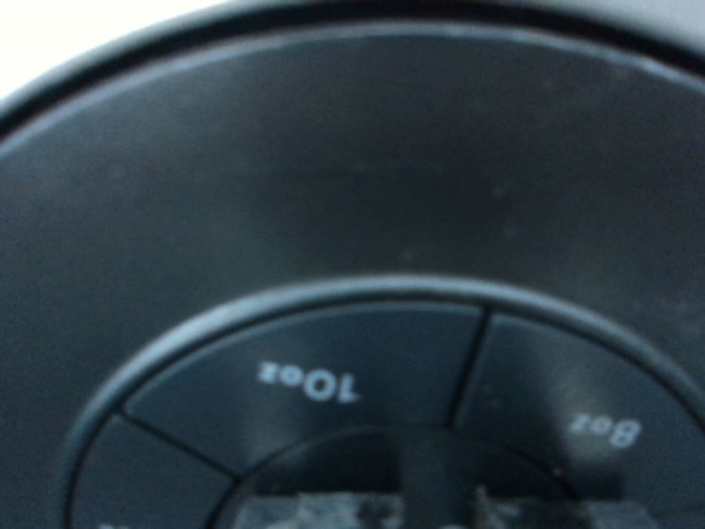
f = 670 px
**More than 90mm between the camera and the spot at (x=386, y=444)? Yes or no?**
no

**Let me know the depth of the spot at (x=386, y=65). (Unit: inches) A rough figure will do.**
2in

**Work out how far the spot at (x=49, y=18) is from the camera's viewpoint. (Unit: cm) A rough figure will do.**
4cm

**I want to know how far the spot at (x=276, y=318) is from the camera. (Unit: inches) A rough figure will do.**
2in

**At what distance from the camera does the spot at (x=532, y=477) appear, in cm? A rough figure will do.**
6cm

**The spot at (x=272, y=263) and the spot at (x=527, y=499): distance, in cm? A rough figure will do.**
3cm

